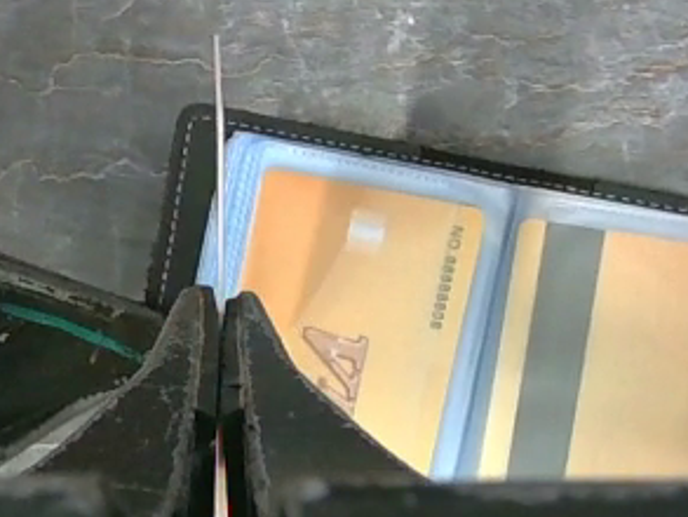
1. Depth order question: does the spot at 496,200 come after the spot at 73,217 going away from the camera?
no
2. If you measured straight from the spot at 73,217 to the spot at 595,450 with a ruler, what would you get? Answer in a sentence.
The spot at 73,217 and the spot at 595,450 sit about 153 millimeters from each other.
3. how far is the spot at 496,200 from the spot at 224,111 in real life
Answer in a sentence.
The segment joining the spot at 224,111 and the spot at 496,200 has a length of 77 millimeters.
4. Would you say the spot at 219,398 or the spot at 595,450 is farther from the camera? Answer in a sentence.
Of the spot at 219,398 and the spot at 595,450, the camera is farther from the spot at 595,450.
5. Could you estimate how far the spot at 224,111 is from the camera? Answer in a sentence.
The depth of the spot at 224,111 is 246 millimeters.
6. Work out how far the spot at 407,259 is from the camera's viewpoint. Answer in a sentence.
The depth of the spot at 407,259 is 221 millimeters.
7. Estimate the camera's range to the spot at 365,19. Answer in a sentence.
From the lens, the spot at 365,19 is about 238 millimeters away.
